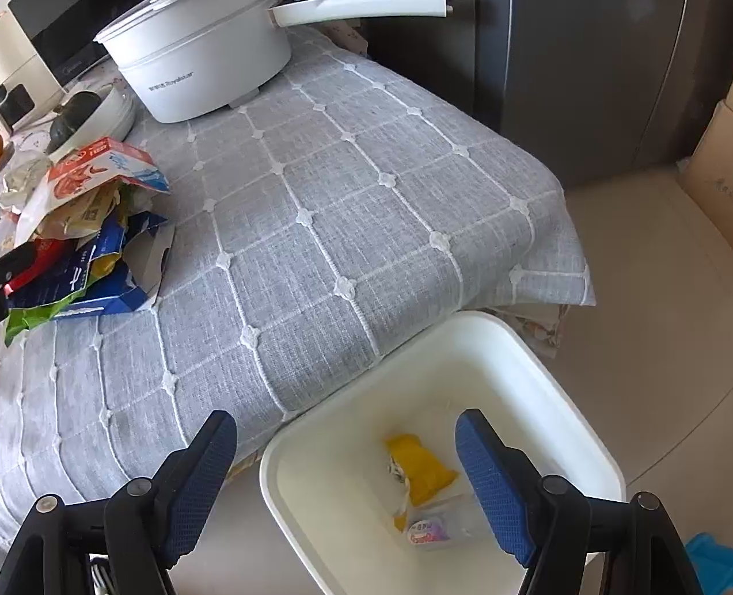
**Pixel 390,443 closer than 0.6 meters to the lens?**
yes

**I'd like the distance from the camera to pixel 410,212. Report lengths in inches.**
Estimated at 9.8 inches.

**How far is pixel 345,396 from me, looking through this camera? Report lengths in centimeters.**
Looks like 24.5 centimeters.

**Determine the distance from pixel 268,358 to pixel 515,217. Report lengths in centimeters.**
I get 19.4 centimeters.

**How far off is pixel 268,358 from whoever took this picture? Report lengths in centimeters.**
21.2 centimeters from the camera.

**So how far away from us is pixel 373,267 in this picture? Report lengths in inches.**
9.1 inches.

